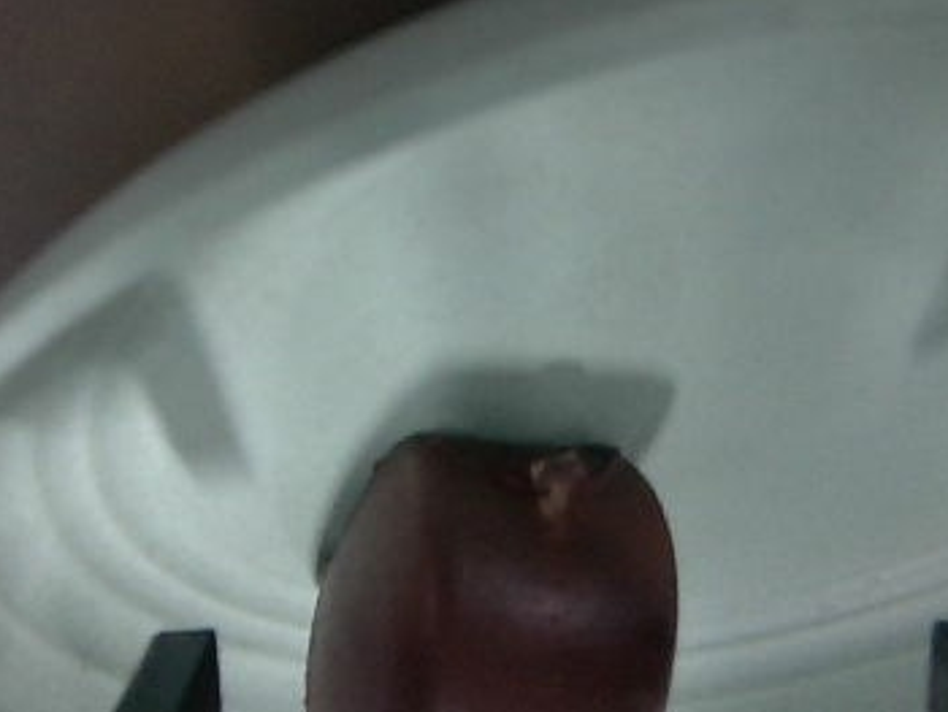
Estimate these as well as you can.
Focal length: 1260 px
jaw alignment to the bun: Left by 9mm, up by 14mm
